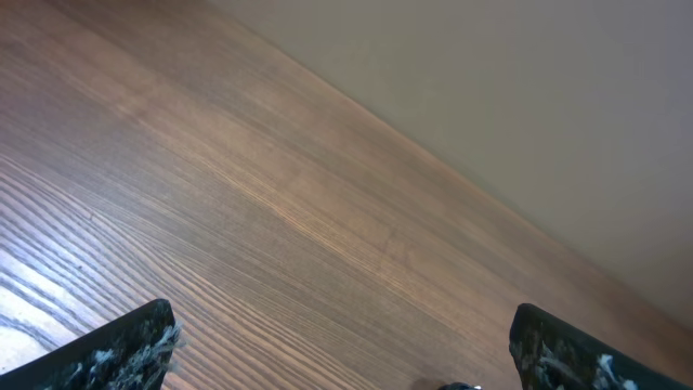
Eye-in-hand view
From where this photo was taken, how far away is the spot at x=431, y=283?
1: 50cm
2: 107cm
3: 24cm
1: 50cm
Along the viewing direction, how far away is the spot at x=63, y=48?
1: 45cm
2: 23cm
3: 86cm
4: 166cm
1: 45cm
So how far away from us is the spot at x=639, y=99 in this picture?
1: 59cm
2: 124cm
1: 59cm
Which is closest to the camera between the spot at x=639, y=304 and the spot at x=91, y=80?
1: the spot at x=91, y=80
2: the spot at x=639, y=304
1: the spot at x=91, y=80
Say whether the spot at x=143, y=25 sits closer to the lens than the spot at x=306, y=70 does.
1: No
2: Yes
2: Yes
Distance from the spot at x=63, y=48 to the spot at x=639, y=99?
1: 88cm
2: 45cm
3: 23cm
1: 88cm
